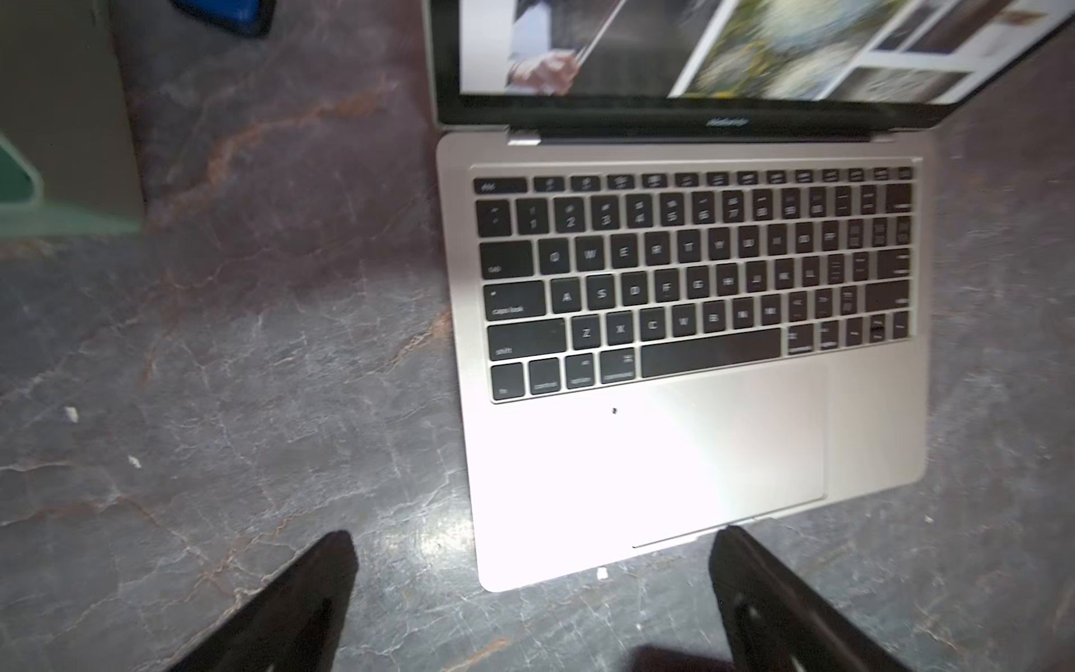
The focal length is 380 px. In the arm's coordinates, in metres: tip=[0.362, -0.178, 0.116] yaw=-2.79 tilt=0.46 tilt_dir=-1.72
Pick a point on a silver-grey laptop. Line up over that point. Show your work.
Silver-grey laptop: pixel (688, 166)
Going straight down, the gripper lands at: (489, 427)
Gap right in the picture ~ 0.108 m
Gap up in the picture ~ 0.126 m
Picture right, in the arm's axes = (cos(yaw), sin(yaw)) = (cos(-2.79), sin(-2.79)) = (-0.939, -0.344)
Picture up, in the arm's axes = (-sin(yaw), cos(yaw)) = (0.344, -0.939)
Move = gap right * picture right + gap up * picture up = 0.108 * (-0.939, -0.344) + 0.126 * (0.344, -0.939) = (-0.058, -0.155) m
New position = tip + move = (0.362, -0.178) + (-0.058, -0.155) = (0.304, -0.333) m
Distance to move = sqrt((-0.058)**2 + (-0.155)**2) = 0.165 m
Lined up before the move (within 0.02 m)? 0.165 >= 0.02, so no
